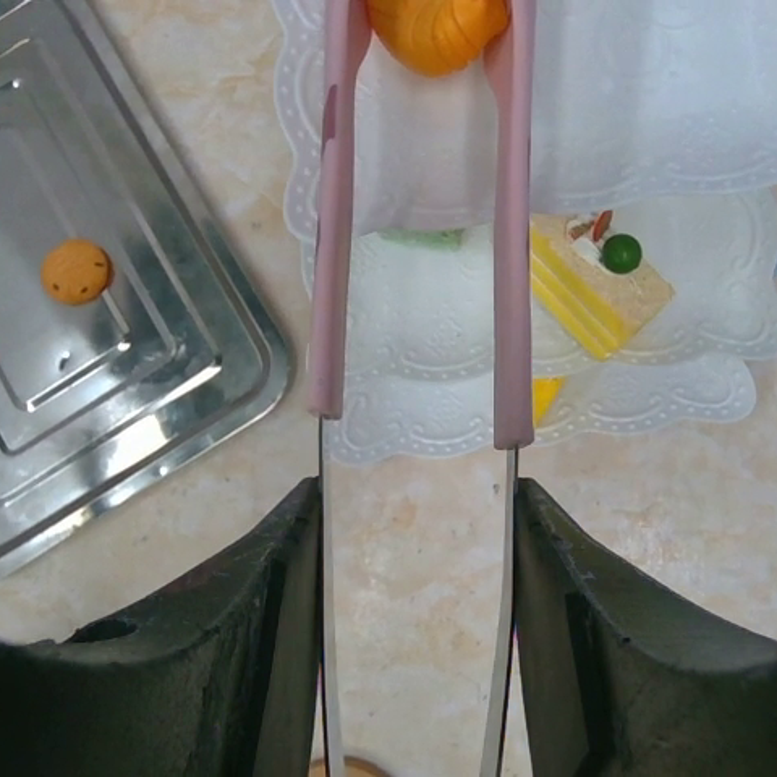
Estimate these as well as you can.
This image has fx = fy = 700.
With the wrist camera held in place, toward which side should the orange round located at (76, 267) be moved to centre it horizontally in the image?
right
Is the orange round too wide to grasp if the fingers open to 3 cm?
yes
